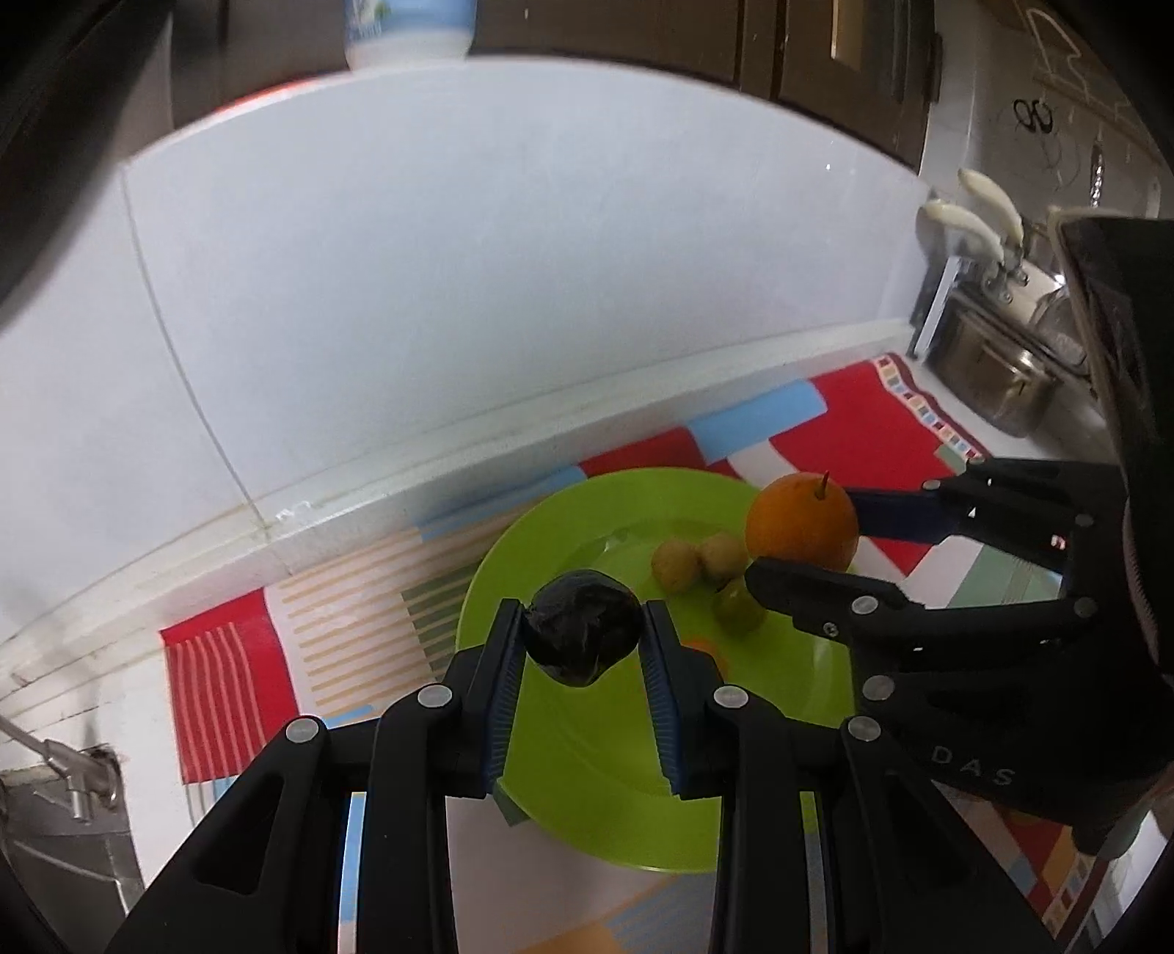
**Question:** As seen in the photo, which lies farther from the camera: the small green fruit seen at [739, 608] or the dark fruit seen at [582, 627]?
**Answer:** The small green fruit is further away.

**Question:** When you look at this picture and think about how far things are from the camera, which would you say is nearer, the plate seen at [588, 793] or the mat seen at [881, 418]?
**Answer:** The plate is closest.

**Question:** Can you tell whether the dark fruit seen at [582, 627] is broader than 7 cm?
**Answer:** No.

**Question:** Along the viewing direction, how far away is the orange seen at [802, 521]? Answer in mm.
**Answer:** It's about 127 mm away.

